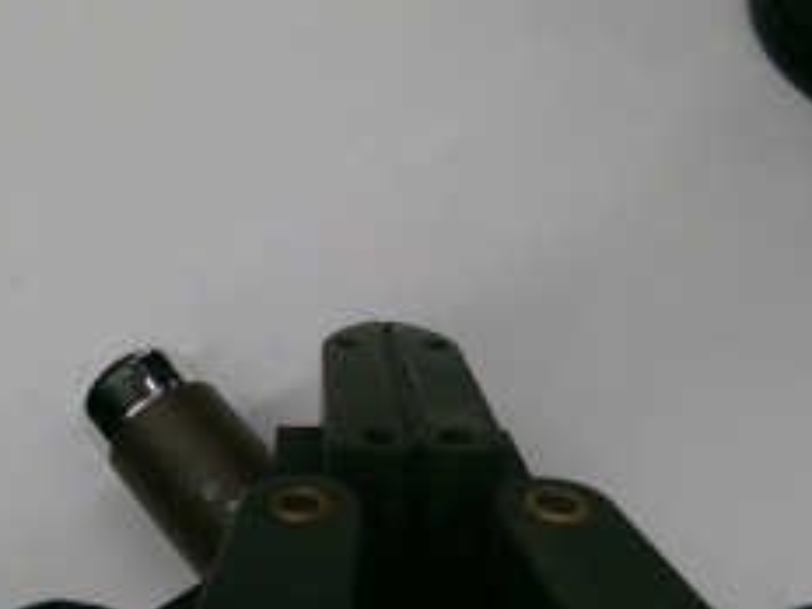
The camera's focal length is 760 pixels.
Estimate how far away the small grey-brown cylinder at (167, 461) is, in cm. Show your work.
Real size ≈ 1.7 cm
Edge pixels: (133, 493), (230, 403)
Size in pixels = sqrt((230 - 133)^2 + (493 - 403)^2) = 132 px
Depth = focal length * real size / size in pixels = 760 * 1.7 / 132 = 9.8 cm
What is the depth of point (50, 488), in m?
0.12
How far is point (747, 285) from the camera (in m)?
0.12
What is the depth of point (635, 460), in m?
0.11
